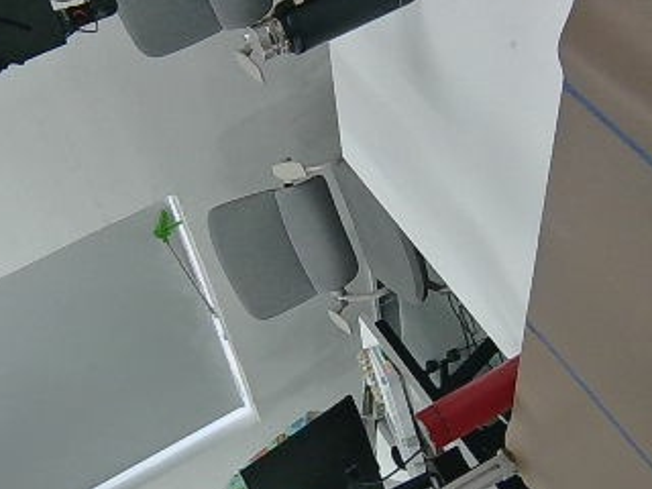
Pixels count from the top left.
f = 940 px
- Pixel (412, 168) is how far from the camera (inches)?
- ~62.1 inches.
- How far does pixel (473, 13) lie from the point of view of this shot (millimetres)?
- ~1165 millimetres.
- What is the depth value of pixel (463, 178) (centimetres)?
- ~141.0 centimetres.
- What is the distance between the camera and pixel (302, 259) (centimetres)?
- ~325.9 centimetres.
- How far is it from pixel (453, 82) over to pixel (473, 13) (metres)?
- ~0.144 metres.
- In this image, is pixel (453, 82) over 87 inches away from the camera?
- No.
